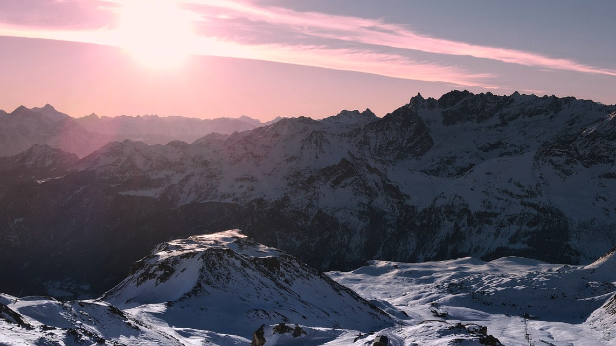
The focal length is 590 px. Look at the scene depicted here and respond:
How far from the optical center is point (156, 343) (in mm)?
73580

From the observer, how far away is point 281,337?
67.3 meters

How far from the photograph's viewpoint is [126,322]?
80111 mm

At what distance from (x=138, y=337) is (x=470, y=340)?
41.4m

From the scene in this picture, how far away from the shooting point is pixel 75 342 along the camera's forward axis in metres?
57.5

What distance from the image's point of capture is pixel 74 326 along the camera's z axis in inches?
2796

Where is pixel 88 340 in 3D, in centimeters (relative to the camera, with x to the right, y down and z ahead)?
(-2165, 1679, 6054)

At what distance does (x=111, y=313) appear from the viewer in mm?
81372

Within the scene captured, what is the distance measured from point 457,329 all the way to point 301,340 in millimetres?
18162

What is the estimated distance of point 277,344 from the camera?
217ft

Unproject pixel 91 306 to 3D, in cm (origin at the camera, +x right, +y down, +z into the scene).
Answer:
(-2870, 1818, 8191)

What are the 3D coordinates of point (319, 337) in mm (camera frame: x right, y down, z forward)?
(1429, 19550, 69202)

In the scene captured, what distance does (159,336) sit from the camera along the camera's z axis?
7836cm

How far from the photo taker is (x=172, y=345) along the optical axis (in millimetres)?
74234
